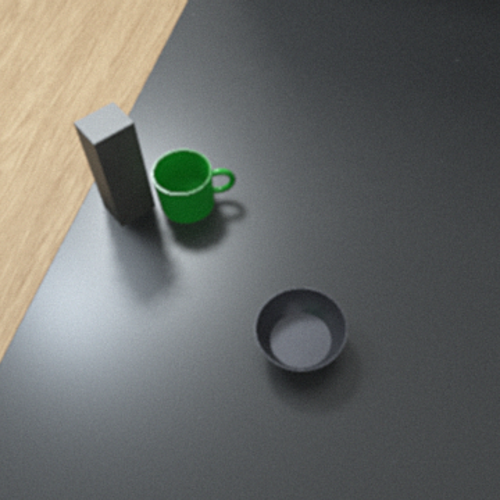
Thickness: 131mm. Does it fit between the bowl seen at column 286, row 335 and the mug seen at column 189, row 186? Yep.
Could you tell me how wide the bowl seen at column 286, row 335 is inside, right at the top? 116mm.
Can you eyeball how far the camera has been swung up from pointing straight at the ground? 34 deg.
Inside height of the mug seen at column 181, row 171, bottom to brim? 61mm.
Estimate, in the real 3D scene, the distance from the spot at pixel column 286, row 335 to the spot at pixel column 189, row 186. 291mm.
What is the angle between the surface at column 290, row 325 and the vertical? 90 deg.
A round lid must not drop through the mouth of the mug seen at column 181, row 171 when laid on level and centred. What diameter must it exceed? 81mm.
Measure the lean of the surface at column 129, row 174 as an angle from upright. 0 deg.
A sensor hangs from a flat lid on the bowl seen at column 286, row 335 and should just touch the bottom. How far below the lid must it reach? 35mm.
